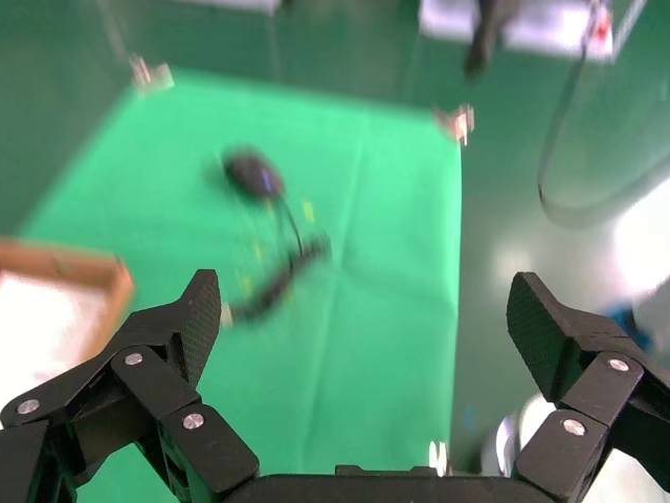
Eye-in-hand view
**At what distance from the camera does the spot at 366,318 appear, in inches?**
21.8 inches

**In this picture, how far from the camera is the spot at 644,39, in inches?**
80.8 inches

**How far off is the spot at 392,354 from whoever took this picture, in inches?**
20.7 inches

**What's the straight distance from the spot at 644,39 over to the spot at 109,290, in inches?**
97.3 inches

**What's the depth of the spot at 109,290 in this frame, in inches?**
21.5 inches

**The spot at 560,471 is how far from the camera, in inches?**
2.9 inches

